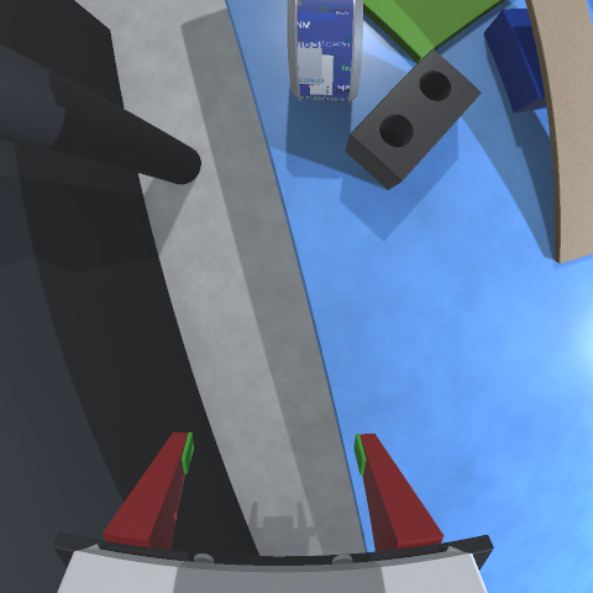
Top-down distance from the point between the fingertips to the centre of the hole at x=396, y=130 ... 143 millimetres
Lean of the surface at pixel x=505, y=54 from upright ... 0°
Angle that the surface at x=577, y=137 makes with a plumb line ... 70°
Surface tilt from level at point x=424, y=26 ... 0°
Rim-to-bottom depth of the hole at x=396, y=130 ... 32 millimetres
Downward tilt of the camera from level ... 80°
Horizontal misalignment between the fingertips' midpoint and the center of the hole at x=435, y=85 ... 177 millimetres
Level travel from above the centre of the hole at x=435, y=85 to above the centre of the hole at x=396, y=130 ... 35 millimetres
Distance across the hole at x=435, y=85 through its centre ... 18 millimetres
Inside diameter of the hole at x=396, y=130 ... 18 millimetres
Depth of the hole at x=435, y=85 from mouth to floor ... 27 millimetres
